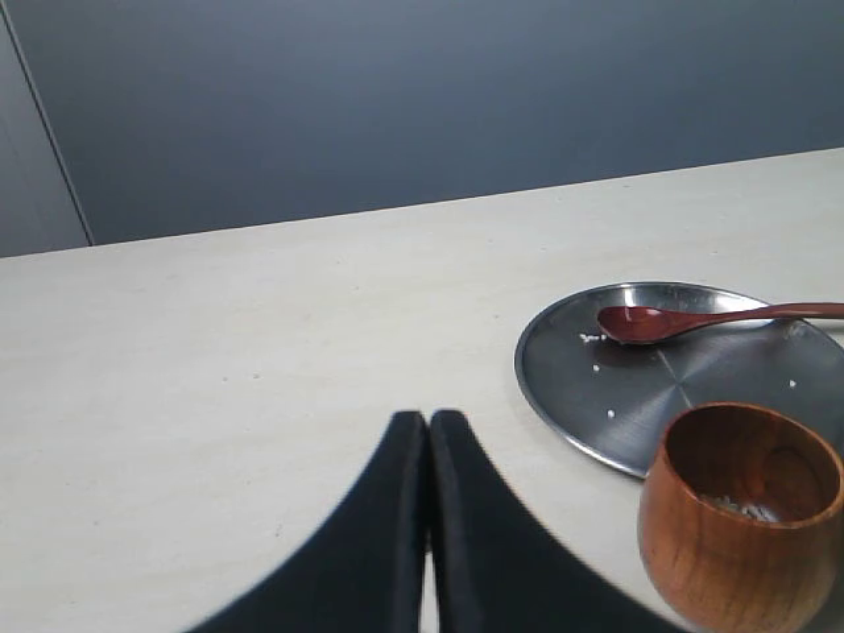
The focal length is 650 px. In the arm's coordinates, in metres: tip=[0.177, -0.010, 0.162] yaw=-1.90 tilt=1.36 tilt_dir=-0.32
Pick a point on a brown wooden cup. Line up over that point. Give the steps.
Brown wooden cup: pixel (743, 495)
Going straight down, the gripper lands: below the image
Error right in the image ≈ 0.137 m
Error up in the image ≈ 0.113 m
Image right, in the arm's axes = (cos(yaw), sin(yaw)) = (cos(-1.90), sin(-1.90)) = (-0.323, -0.946)
Image up, in the arm's axes = (-sin(yaw), cos(yaw)) = (0.946, -0.323)
Move = error right × image right + error up × image up = 0.137 × (-0.323, -0.946) + 0.113 × (0.946, -0.323) = (0.063, -0.166) m
New position = tip + move = (0.177, -0.010) + (0.063, -0.166) = (0.240, -0.176) m
Distance to move = √(0.063² + (-0.166)²) = 0.178 m
Lined up before moving (within 0.02 m)? 0.178 ≥ 0.02, so no
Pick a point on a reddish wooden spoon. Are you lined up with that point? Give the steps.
Reddish wooden spoon: pixel (637, 326)
Going straight down, the gripper lands: below the image
Error right in the image ≈ 0.142 m
Error up in the image ≈ 0.282 m
Image right, in the arm's axes = (cos(yaw), sin(yaw)) = (cos(-1.90), sin(-1.90)) = (-0.323, -0.946)
Image up, in the arm's axes = (-sin(yaw), cos(yaw)) = (0.946, -0.323)
Move = error right × image right + error up × image up = 0.142 × (-0.323, -0.946) + 0.282 × (0.946, -0.323) = (0.221, -0.225) m
New position = tip + move = (0.177, -0.010) + (0.221, -0.225) = (0.398, -0.235) m
Distance to move = √(0.221² + (-0.225)²) = 0.315 m
Lined up (within 0.02 m)? 0.315 ≥ 0.02, so no
